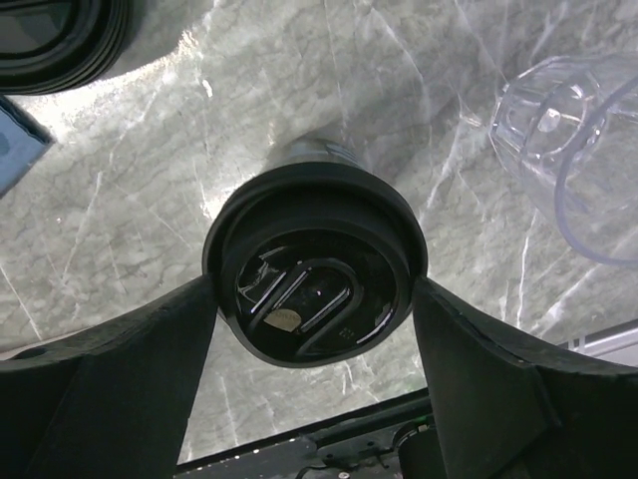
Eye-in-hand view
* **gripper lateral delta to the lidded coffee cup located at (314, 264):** right: 0.1 centimeters
